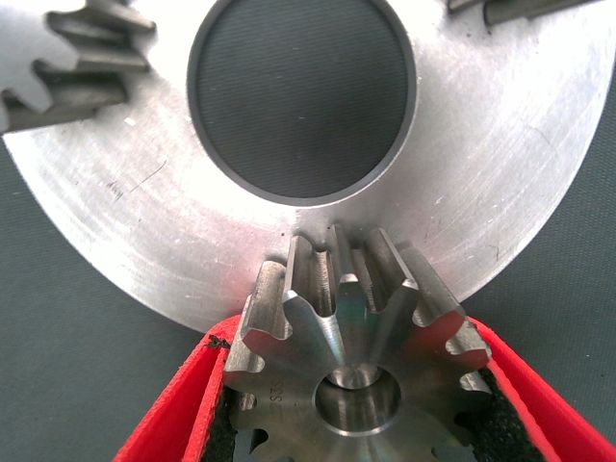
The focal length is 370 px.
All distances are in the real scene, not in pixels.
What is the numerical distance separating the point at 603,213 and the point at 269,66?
99 millimetres

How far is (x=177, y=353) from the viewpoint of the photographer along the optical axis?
11.5 centimetres

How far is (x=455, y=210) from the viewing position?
0.094 meters

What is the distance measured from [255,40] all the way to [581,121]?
7.9 centimetres

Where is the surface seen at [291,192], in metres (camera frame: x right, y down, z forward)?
(-0.006, -0.009, 0.097)

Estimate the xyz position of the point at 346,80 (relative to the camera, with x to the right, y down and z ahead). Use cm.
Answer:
(0.8, -3.5, 8.8)

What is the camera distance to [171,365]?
0.116m

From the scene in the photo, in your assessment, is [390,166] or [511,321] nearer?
[390,166]

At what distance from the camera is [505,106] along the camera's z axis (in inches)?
3.34

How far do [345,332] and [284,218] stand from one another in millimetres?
38

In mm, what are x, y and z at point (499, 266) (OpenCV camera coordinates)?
(51, 11, 101)

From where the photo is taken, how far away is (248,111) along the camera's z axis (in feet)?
0.293

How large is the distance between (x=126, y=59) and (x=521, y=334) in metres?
0.131

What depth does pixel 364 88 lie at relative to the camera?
8.8 centimetres

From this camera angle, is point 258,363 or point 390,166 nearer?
point 258,363

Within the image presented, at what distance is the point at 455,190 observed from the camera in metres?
0.092

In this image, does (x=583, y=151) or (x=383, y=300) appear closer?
(x=383, y=300)

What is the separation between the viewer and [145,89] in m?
0.081

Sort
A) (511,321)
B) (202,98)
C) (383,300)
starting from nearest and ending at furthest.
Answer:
1. (383,300)
2. (202,98)
3. (511,321)

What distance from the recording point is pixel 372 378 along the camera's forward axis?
7.6 centimetres

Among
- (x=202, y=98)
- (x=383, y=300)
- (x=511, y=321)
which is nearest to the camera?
(x=383, y=300)

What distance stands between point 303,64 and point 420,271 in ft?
0.179

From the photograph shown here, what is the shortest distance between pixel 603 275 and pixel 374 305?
88 millimetres
